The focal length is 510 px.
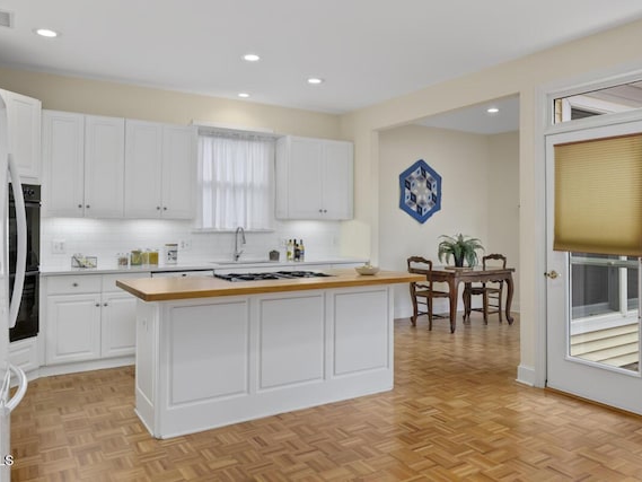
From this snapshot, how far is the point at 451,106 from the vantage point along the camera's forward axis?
515cm

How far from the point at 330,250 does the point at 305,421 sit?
355cm

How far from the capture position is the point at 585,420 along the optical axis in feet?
11.3

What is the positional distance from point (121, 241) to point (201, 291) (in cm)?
267

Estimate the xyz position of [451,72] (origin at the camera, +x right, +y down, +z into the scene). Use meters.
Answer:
(1.26, -1.62, 4.92)

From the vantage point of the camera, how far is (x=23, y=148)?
4.48m

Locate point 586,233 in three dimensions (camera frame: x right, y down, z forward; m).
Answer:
(2.00, -0.06, 3.82)

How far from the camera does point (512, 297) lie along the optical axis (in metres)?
7.78

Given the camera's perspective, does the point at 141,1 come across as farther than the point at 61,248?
No

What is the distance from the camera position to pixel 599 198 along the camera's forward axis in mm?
3731

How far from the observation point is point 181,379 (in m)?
3.25

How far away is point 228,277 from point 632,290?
2.90 m

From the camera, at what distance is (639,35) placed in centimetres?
353

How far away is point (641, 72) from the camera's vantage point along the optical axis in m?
3.52

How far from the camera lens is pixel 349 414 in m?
3.57

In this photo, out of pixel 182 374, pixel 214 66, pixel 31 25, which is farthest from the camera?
pixel 214 66

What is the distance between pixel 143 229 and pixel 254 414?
2786 millimetres

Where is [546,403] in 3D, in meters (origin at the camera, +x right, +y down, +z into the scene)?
(1.68, 1.21, 3.78)

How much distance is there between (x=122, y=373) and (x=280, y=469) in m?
2.51

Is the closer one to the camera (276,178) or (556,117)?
(556,117)

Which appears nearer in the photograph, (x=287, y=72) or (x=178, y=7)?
(x=178, y=7)

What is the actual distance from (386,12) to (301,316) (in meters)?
2.24

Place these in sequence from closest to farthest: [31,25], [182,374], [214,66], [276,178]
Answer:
[182,374] → [31,25] → [214,66] → [276,178]
